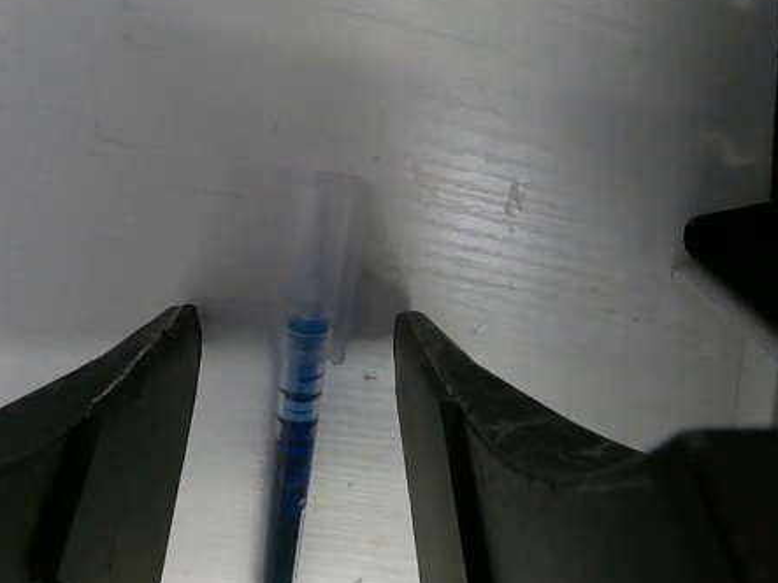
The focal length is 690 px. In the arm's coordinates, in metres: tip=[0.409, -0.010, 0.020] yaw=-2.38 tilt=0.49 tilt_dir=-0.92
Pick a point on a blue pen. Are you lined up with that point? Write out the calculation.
Blue pen: pixel (294, 425)
Where the gripper would land: (295, 324)
Error right in the image ≈ -0.001 m
Error up in the image ≈ -0.025 m
Image right, in the arm's axes = (cos(yaw), sin(yaw)) = (cos(-2.38), sin(-2.38)) = (-0.724, -0.690)
Image up, in the arm's axes = (-sin(yaw), cos(yaw)) = (0.690, -0.724)
Move = error right · image right + error up · image up = -0.001 · (-0.724, -0.690) + (-0.025) · (0.690, -0.724) = (-0.017, 0.019) m
New position = tip + move = (0.409, -0.010) + (-0.017, 0.019) = (0.392, 0.009) m
Length of the move = √((-0.017)² + 0.019²) = 0.025 m
Lined up (within 0.02 m)? 0.025 ≥ 0.02, so no
